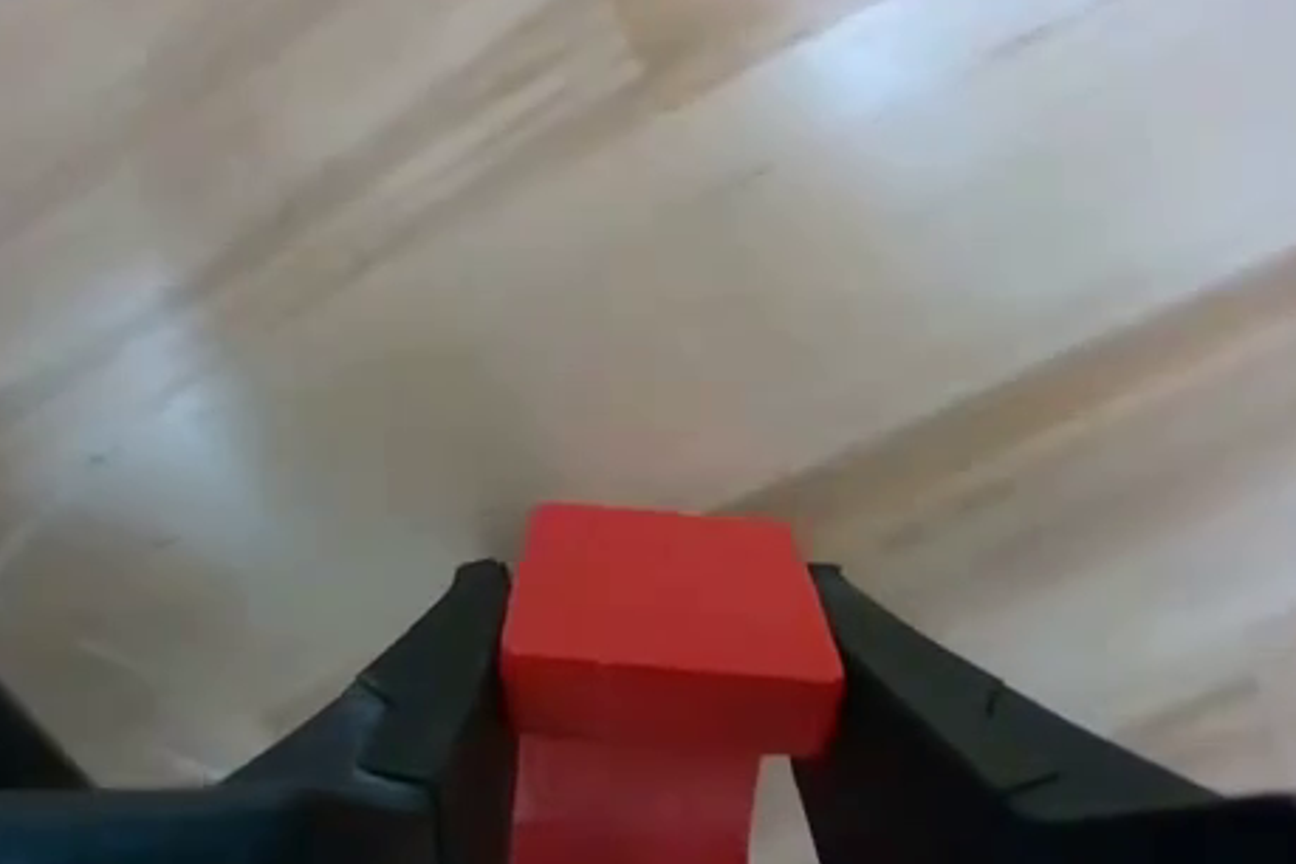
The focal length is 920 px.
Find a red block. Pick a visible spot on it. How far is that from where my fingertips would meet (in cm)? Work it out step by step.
Where the fingertips would meet: at (657, 606), depth ≈ 11.0 cm
Red block: at (676, 631), depth ≈ 8.3 cm
Forward = object depth − fingertip depth = 8.3 − 11.0 = -2.7 cm
Right of the fingertips ≈ -0.1 cm
Down from the fingertips ≈ -0.2 cm
Total distance = √(forward² + right² + down²) = √((-2.7)² + (-0.1)² + (-0.2)²) = 2.7 cm
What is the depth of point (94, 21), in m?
0.092
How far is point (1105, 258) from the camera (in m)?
0.098
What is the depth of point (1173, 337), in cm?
10.2
